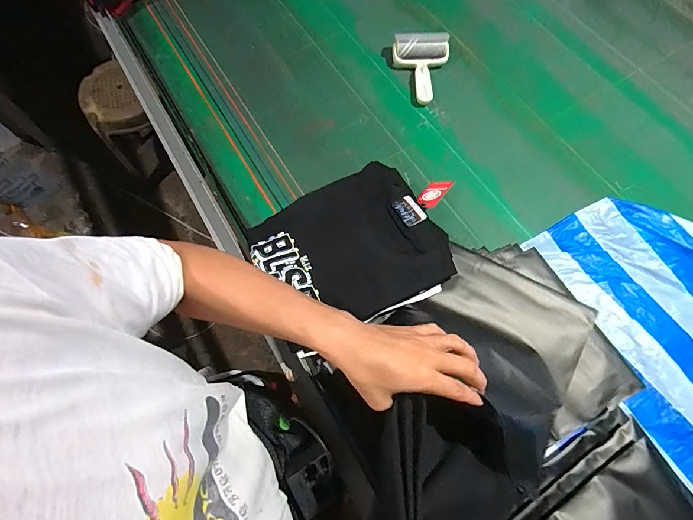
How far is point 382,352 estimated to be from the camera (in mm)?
362

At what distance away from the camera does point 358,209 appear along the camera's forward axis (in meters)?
0.59

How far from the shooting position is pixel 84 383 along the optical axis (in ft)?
0.76

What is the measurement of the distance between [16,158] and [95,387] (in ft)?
6.33

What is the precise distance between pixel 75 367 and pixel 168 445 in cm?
9.0

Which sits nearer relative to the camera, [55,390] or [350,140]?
[55,390]

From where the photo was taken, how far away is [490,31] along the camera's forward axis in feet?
2.78

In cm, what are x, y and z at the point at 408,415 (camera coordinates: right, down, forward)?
(6.2, 15.5, 36.2)

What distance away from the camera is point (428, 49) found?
75.8cm

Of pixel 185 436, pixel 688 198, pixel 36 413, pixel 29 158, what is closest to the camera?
pixel 36 413

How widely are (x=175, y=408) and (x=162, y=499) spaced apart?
0.07 meters

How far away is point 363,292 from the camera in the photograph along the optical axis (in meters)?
0.55

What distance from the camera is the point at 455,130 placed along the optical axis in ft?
2.40

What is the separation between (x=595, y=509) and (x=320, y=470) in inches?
12.92

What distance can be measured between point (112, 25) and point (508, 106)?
0.88 m

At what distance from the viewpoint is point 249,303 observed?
38.3 centimetres

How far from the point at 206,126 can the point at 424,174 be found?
0.46m

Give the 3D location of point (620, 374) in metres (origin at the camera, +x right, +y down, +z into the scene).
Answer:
(0.409, 0.172, 0.541)

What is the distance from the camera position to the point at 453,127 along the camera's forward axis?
0.73 meters

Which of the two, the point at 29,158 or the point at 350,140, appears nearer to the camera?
the point at 350,140

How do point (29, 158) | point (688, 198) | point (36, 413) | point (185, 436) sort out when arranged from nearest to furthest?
point (36, 413)
point (185, 436)
point (688, 198)
point (29, 158)

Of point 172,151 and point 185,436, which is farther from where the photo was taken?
point 172,151

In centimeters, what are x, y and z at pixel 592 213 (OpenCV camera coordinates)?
(42.1, -8.0, 62.1)
